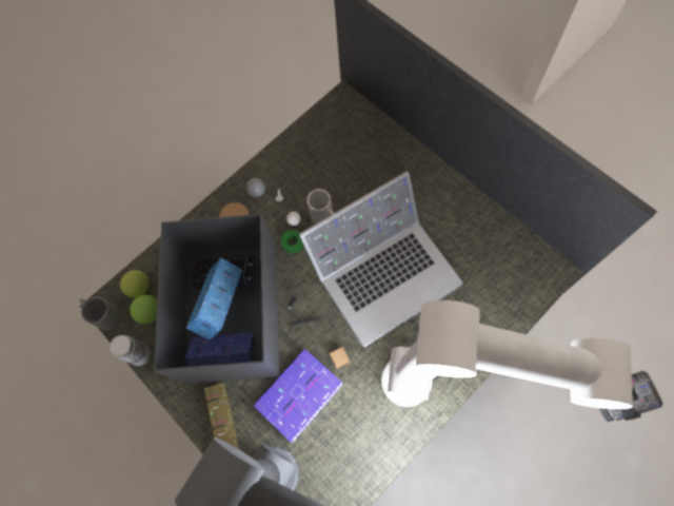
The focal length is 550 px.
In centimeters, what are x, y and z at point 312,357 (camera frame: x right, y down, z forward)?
(-6.6, 27.9, 146.3)

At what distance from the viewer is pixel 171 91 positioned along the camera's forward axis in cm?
257.7

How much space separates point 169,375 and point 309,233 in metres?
0.494

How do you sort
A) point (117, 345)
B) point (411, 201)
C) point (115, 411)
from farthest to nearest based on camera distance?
point (115, 411) > point (411, 201) > point (117, 345)

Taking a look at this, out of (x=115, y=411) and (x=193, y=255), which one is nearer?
(x=193, y=255)

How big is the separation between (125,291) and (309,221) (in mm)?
552

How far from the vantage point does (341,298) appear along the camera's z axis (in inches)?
60.21

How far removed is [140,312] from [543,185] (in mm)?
1107

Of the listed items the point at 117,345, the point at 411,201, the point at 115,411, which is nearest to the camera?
the point at 117,345

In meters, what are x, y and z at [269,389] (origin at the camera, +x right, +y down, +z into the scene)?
(-0.178, 0.358, 1.441)

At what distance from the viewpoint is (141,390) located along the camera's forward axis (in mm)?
2095

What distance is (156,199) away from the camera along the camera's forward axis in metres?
2.379

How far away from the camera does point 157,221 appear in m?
2.342

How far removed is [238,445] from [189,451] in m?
0.693

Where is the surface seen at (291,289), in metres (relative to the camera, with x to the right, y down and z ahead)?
(-0.130, 0.103, 1.560)

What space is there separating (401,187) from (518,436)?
3.529 ft

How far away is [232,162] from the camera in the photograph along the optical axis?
7.944 feet

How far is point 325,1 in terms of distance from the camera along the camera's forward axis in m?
2.711

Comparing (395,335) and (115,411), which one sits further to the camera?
(115,411)

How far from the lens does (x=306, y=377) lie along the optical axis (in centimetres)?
144.5

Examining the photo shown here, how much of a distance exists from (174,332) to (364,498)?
0.638m

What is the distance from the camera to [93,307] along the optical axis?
60.48 inches

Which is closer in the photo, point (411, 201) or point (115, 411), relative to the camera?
point (411, 201)
